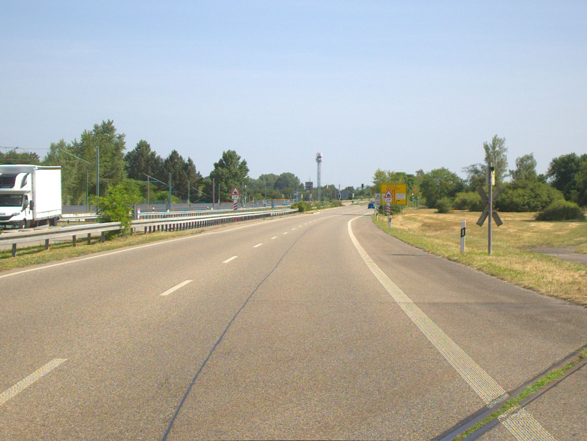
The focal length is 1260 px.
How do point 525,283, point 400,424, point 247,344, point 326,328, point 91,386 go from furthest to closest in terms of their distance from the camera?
point 525,283 > point 326,328 > point 247,344 > point 91,386 > point 400,424

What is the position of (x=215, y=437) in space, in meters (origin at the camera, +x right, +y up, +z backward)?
(-0.47, -1.31, -7.64)

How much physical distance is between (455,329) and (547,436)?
5970 mm

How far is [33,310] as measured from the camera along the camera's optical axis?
15.6 m

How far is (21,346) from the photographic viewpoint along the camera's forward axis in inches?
472

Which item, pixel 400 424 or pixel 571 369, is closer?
pixel 400 424

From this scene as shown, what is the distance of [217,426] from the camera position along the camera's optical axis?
7.98 metres

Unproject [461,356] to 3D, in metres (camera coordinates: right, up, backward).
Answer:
(1.52, -1.23, -11.41)

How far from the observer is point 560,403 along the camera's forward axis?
352 inches

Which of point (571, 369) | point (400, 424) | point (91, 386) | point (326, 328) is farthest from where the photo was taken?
point (326, 328)

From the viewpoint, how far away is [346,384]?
9735 mm

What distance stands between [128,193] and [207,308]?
35.9 m

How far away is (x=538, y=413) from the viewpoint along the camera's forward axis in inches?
338

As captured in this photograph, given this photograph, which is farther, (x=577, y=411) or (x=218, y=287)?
(x=218, y=287)

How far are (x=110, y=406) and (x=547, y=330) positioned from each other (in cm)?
653

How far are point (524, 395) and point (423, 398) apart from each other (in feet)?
2.62

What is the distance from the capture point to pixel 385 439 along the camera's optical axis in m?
7.55

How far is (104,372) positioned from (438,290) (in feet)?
33.0

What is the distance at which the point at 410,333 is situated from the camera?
13.4 m

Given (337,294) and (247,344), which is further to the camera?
(337,294)

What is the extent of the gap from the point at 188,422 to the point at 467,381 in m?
2.91

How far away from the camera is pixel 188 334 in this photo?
13038 mm

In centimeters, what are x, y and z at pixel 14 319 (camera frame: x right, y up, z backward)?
(-322, -113, -1452)
